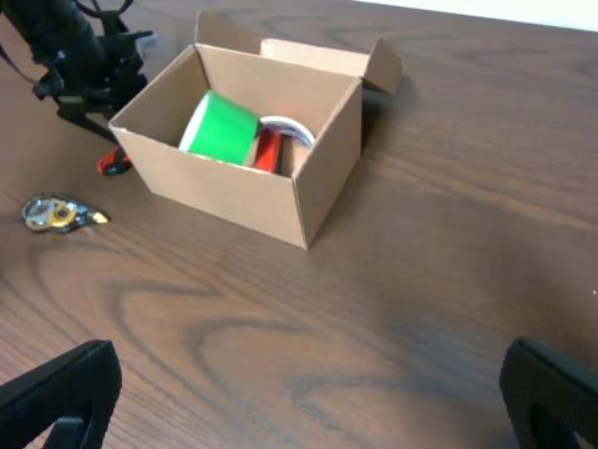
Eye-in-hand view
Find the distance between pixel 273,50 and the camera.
approx. 534 mm
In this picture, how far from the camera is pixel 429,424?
approx. 283 mm
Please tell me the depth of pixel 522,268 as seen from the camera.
approx. 343 mm
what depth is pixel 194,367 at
approx. 327 mm
